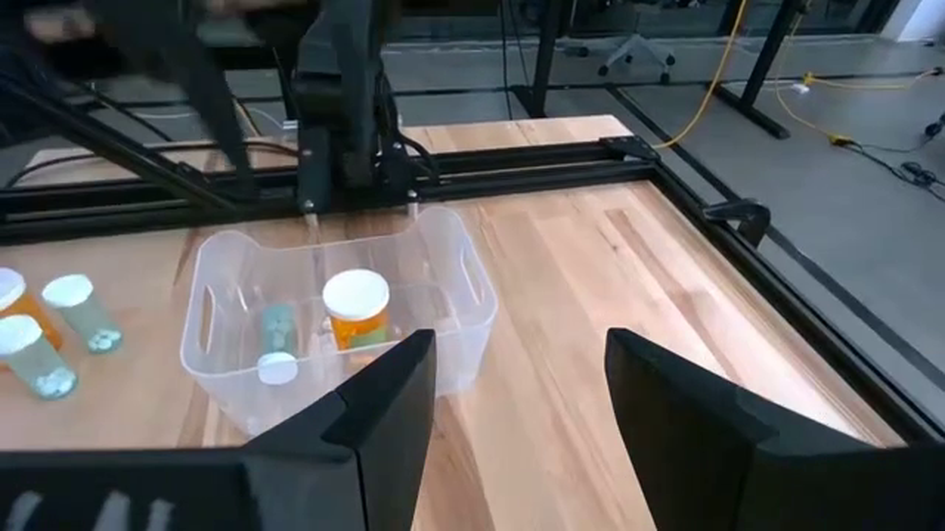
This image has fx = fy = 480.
Which side is the smaller whitish bottle @ column 27, row 353 on compared to the white cap @ column 356, row 294 in the image, right or left? Left
Look at the white cap @ column 356, row 294: is the orange bottle @ column 18, row 303 to its left or its right in the photo? Left
Which vertical direction in the image should the gripper move in to line up with the smaller whitish bottle @ column 27, row 353? Down
